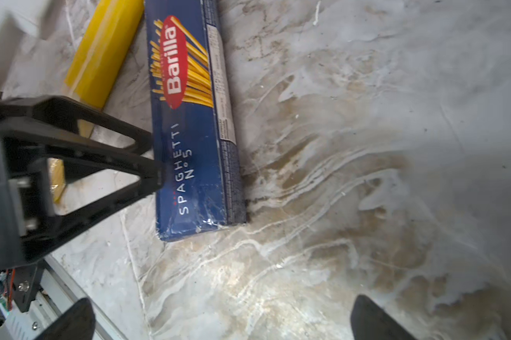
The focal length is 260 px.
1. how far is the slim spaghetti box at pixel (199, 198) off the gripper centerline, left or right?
1.9 centimetres left
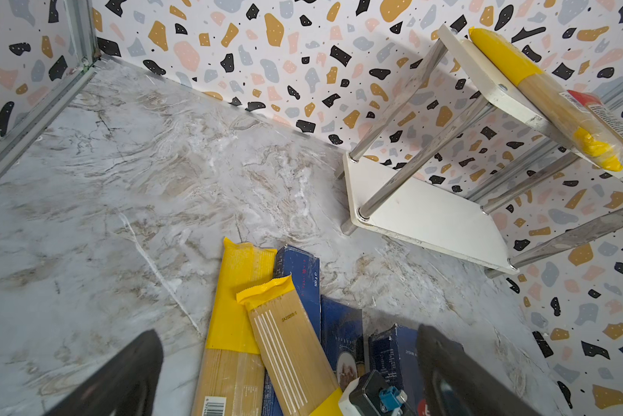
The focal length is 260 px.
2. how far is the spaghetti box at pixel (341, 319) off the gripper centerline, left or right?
8.2 centimetres right
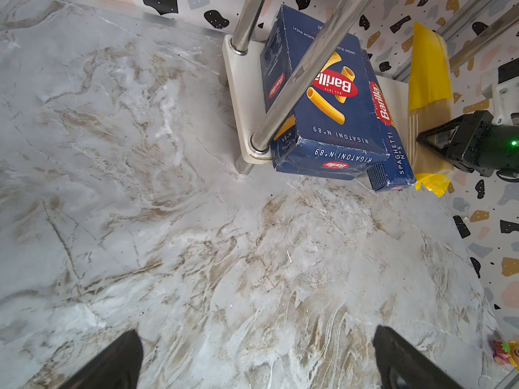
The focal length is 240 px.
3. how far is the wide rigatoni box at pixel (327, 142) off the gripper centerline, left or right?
7.8 centimetres right
